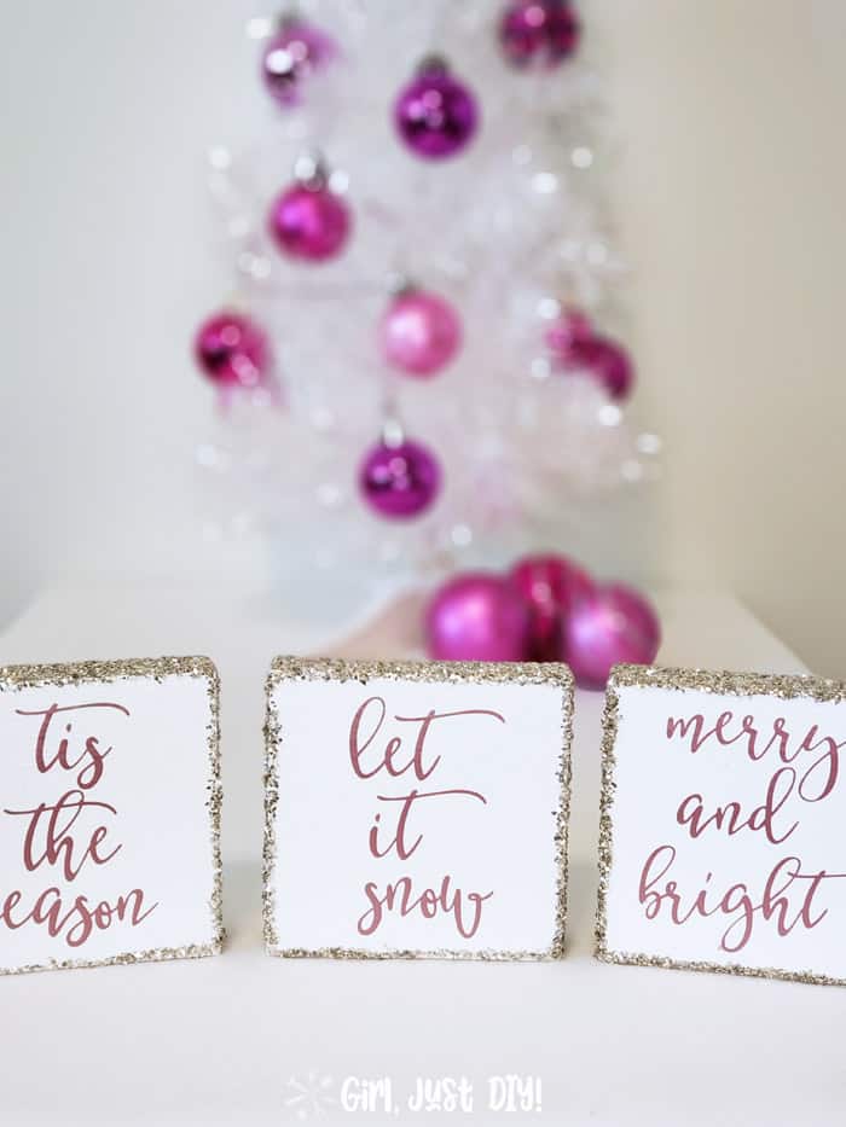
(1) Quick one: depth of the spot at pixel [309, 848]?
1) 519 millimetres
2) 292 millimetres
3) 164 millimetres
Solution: 1
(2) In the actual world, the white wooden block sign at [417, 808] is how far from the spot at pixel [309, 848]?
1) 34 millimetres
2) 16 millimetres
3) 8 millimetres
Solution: 1
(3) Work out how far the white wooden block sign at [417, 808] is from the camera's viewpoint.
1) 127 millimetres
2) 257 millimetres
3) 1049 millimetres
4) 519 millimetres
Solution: 4
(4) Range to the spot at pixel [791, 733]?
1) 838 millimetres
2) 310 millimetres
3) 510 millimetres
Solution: 3
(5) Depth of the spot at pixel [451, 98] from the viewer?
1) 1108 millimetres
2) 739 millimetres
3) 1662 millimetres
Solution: 2
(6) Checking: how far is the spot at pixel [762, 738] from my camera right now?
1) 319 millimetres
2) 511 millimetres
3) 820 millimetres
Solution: 2
